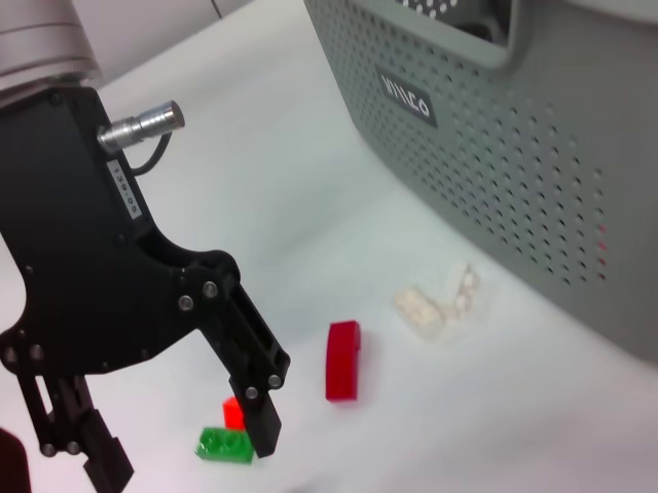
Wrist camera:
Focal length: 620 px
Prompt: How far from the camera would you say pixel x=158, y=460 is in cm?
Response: 35.2

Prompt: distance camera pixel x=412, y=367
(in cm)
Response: 33.6

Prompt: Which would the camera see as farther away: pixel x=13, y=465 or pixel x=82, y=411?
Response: pixel x=13, y=465

